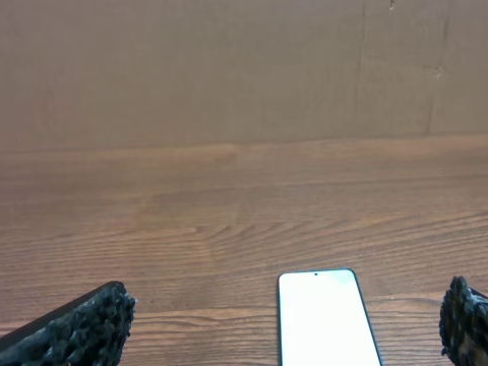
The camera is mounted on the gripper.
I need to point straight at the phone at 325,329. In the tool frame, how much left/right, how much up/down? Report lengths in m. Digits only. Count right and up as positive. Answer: (+0.029, -0.154)
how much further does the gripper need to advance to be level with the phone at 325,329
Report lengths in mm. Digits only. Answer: 119
